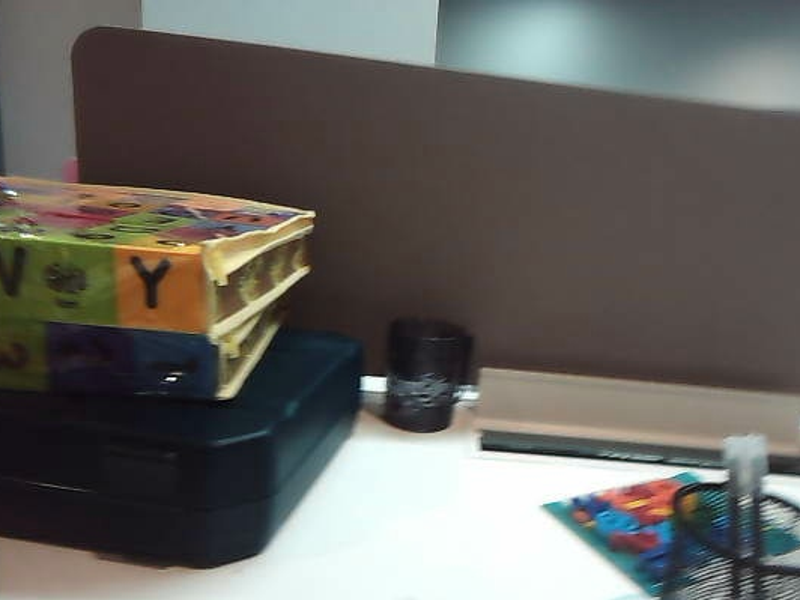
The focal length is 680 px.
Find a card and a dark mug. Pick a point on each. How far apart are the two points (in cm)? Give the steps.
Card: at (644, 519), depth ≈ 53.8 cm
Dark mug: at (426, 375), depth ≈ 66.9 cm
Offset across the image ≈ 21.4 cm
Depth offset = 66.9 − 53.8 = 13.1 cm
Total distance = √(offset across the image² + depth offset²) = √(21.4² + 13.1²) = 25.1 cm
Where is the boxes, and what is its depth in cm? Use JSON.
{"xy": [139, 284], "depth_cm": 41.1}
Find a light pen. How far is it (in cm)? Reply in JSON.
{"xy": [740, 519], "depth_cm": 39.7}
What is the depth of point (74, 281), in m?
0.41
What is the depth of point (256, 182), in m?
0.68
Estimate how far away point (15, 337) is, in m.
0.43
